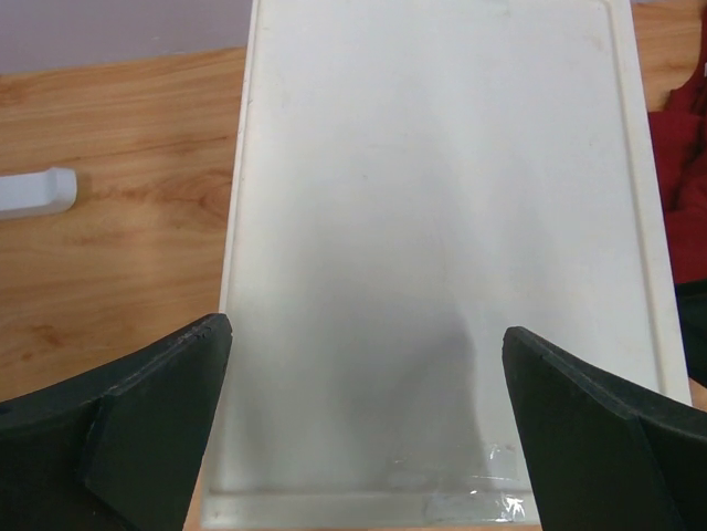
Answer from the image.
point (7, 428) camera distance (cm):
6.0
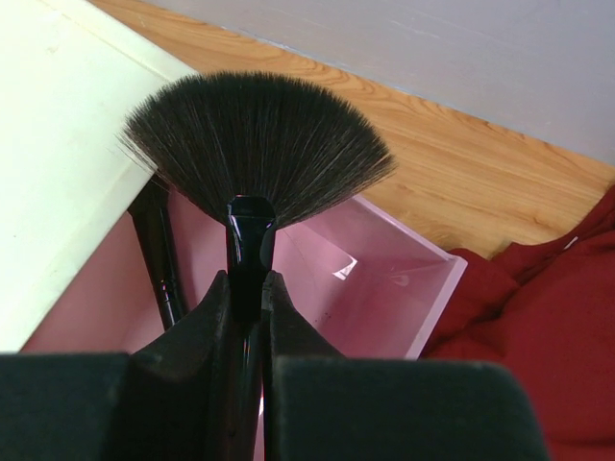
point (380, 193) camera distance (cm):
41.3
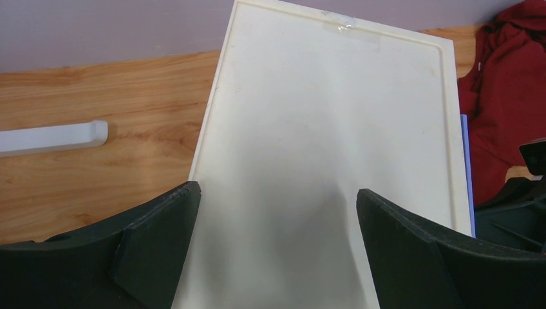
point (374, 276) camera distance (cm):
12.1
